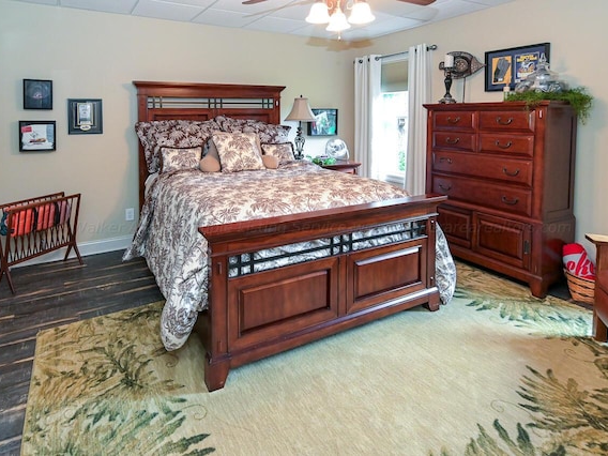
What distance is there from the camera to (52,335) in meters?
2.84

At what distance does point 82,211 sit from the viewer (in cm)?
443

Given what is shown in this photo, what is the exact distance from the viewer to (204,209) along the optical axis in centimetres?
257

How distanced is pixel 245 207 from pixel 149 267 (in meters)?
1.56

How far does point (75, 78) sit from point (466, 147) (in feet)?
12.0

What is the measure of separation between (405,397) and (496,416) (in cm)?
41

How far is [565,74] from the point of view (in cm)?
372

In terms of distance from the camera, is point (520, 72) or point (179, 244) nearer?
point (179, 244)

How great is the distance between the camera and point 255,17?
4521mm

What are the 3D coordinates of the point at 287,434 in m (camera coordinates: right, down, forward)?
(-0.07, 0.91, 1.97)

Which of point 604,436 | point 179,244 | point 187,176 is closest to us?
point 604,436

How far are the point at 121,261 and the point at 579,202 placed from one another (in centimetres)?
412

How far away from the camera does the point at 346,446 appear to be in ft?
6.20

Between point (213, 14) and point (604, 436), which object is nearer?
point (604, 436)

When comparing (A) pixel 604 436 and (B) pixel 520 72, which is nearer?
(A) pixel 604 436

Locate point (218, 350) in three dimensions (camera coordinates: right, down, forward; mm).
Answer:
(-440, 633, 2303)

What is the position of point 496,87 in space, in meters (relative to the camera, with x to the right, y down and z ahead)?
(1.83, -1.34, 4.30)

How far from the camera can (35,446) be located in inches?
73.2

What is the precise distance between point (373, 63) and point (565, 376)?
425 centimetres

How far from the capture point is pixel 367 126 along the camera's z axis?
18.9 feet

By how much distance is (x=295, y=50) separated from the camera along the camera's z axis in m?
5.44

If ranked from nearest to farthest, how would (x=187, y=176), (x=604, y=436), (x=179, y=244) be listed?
(x=604, y=436)
(x=179, y=244)
(x=187, y=176)

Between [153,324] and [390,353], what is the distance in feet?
5.15
